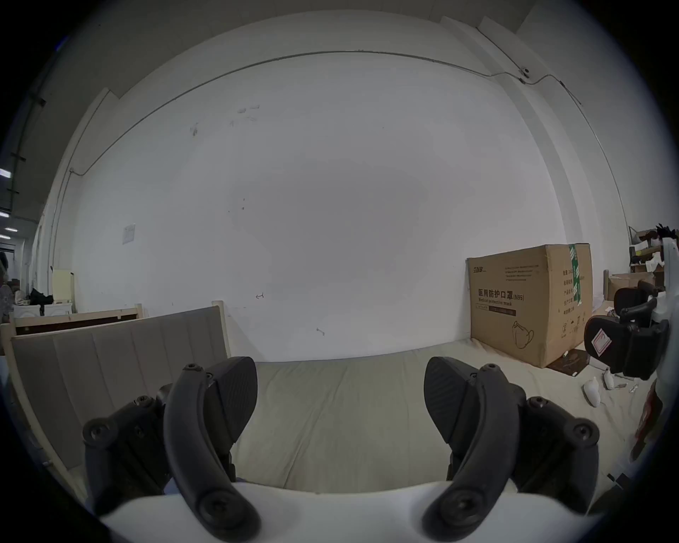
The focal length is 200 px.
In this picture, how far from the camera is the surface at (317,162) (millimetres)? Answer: 1111 millimetres
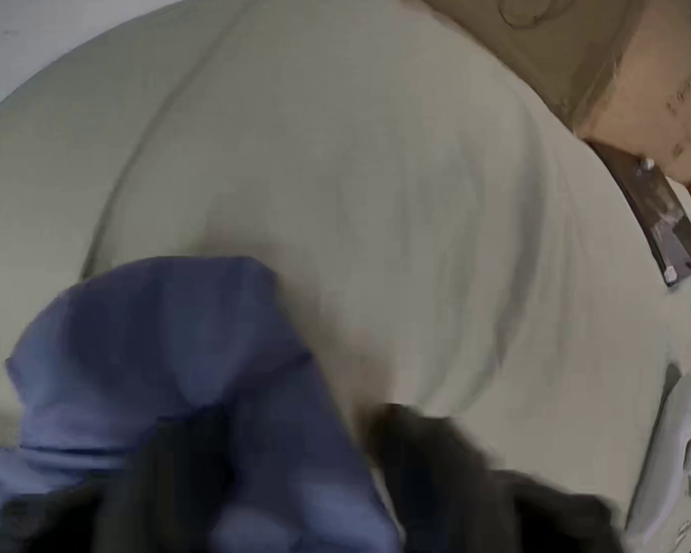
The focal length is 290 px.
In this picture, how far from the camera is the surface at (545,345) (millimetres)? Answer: 114 millimetres
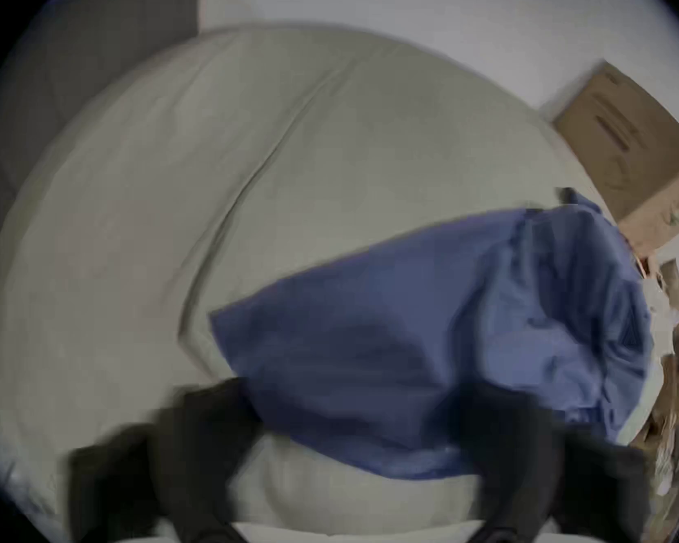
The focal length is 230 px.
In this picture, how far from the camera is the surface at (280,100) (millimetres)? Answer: 182 millimetres
